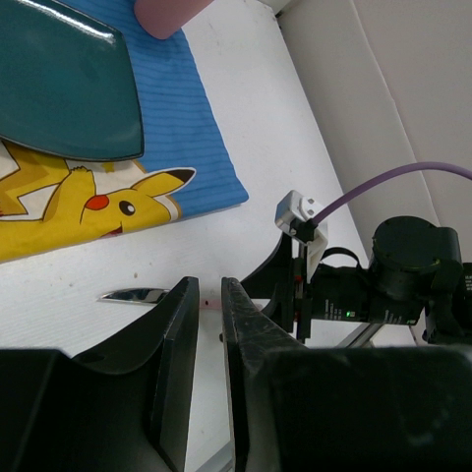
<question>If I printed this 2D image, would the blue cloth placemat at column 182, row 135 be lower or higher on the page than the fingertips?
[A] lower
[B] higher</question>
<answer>B</answer>
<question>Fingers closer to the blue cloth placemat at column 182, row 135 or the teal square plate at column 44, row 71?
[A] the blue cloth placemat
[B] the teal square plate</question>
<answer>B</answer>
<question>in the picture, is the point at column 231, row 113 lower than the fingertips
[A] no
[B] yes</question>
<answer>A</answer>
